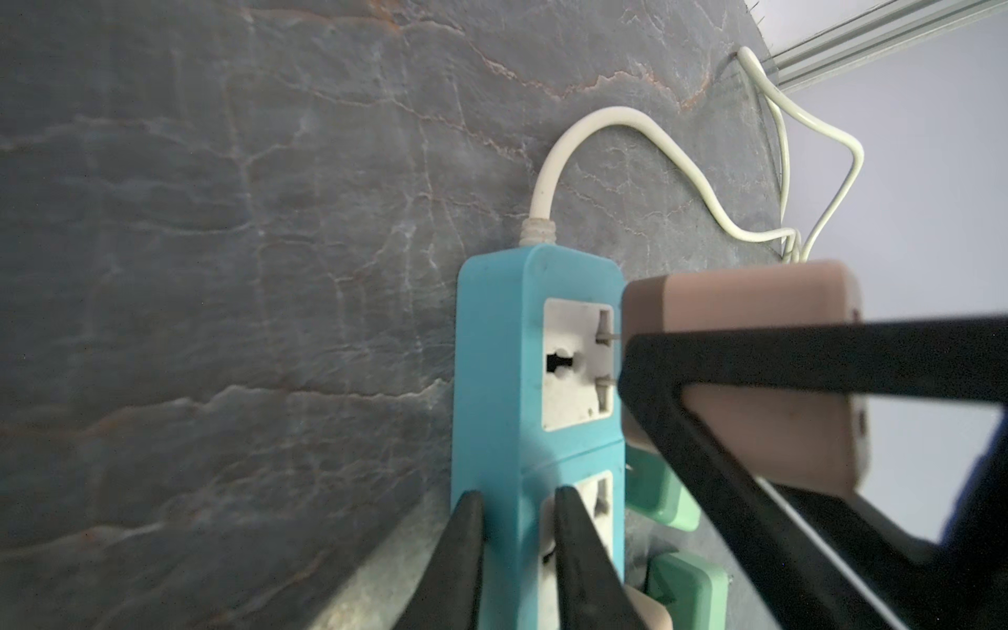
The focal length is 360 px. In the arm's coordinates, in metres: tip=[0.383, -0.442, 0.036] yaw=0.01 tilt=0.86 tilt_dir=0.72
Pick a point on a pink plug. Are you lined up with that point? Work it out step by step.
Pink plug: at (731, 300)
Where the gripper would land if it went straight down: (507, 514)
Gap right in the image ≈ 0.019 m
Gap up in the image ≈ 0.052 m
Image right, in the arm's axes = (cos(yaw), sin(yaw)) = (cos(0.01), sin(0.01)) = (1.000, 0.010)
Image up, in the arm's axes = (-sin(yaw), cos(yaw)) = (-0.010, 1.000)
Move = gap right × image right + gap up × image up = 0.019 × (1.000, 0.010) + 0.052 × (-0.010, 1.000) = (0.018, 0.052) m
Target = tip + move = (0.383, -0.442) + (0.018, 0.052) = (0.401, -0.390) m
Distance to move = √(0.018² + 0.052²) = 0.055 m
Lined up (within 0.02 m)? 0.055 ≥ 0.02, so no
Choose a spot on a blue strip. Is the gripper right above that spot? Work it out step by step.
Blue strip: at (491, 382)
Where the gripper would land if it went straight down: (507, 514)
Gap right in the image ≈ -0.002 m
Gap up in the image ≈ 0.033 m
Image right, in the arm's axes = (cos(yaw), sin(yaw)) = (cos(0.01), sin(0.01)) = (1.000, 0.010)
Image up, in the arm's axes = (-sin(yaw), cos(yaw)) = (-0.010, 1.000)
Move = gap right × image right + gap up × image up = -0.002 × (1.000, 0.010) + 0.033 × (-0.010, 1.000) = (-0.002, 0.033) m
Target = tip + move = (0.383, -0.442) + (-0.002, 0.033) = (0.381, -0.409) m
Distance to move = √((-0.002)² + 0.033²) = 0.033 m
Lined up (within 0.02 m)? 0.033 ≥ 0.02, so no
